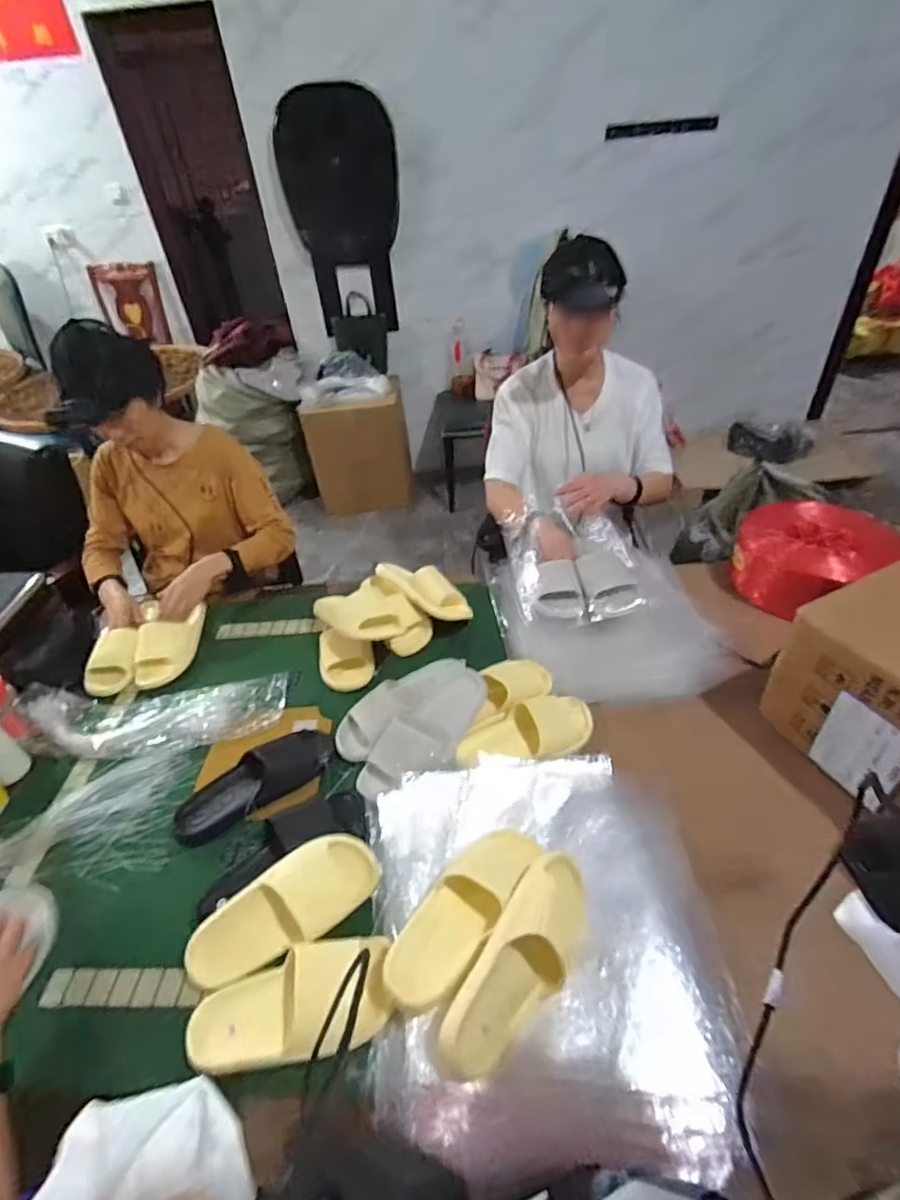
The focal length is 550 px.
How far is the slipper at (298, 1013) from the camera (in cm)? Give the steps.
Opposite edges: (185, 1046), (392, 1004)
Real size across the view: about 25.0 cm
Size in the image = sqrt((392 - 185)^2 + (1046 - 1004)^2) = 211 px
Distance from the camera = focal length * real size / size in the image = 550 * 25.0 / 211 = 65.2 cm
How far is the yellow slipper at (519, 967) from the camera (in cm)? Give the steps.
Opposite edges: (577, 869), (454, 1080)
Real size across the view: about 28.0 cm
Size in the image = sqrt((577 - 454)^2 + (1080 - 869)^2) = 244 px
Distance from the camera = focal length * real size / size in the image = 550 * 28.0 / 244 = 63.1 cm
